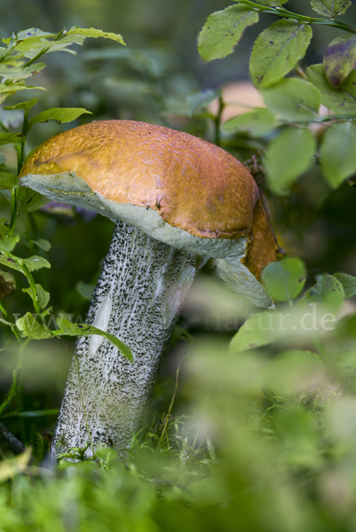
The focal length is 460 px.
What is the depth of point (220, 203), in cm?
18.8
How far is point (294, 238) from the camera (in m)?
0.310
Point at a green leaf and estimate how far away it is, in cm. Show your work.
Pixel: (90, 331)
Edge pixels: (58, 322), (131, 353)
Span in pixels = √((131 - 58)² + (353 - 322)²) = 79 px
Physical span ≈ 3.1 cm
Depth = focal length · physical span / span in pixels = 460 · 3.1 / 79 = 18.1 cm
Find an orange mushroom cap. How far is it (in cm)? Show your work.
Pixel: (164, 179)
Edge pixels: (52, 136), (271, 229)
Span in pixels = √((271 - 52)² + (229 - 136)²) = 238 px
Physical span ≈ 9.7 cm
Depth = focal length · physical span / span in pixels = 460 · 9.7 / 238 = 18.7 cm
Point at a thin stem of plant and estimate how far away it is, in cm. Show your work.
Pixel: (172, 401)
Edge pixels: (155, 451), (189, 349)
Span in pixels = √((189 - 155)² + (451 - 349)²) = 108 px
Physical span ≈ 5.5 cm
Depth = focal length · physical span / span in pixels = 460 · 5.5 / 108 = 23.4 cm
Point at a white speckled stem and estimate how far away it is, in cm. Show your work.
Pixel: (133, 321)
Edge pixels: (87, 454), (158, 241)
Span in pixels = √((158 - 87)² + (454 - 241)²) = 225 px
Physical span ≈ 11.7 cm
Depth = focal length · physical span / span in pixels = 460 · 11.7 / 225 = 23.9 cm
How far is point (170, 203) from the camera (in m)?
0.178
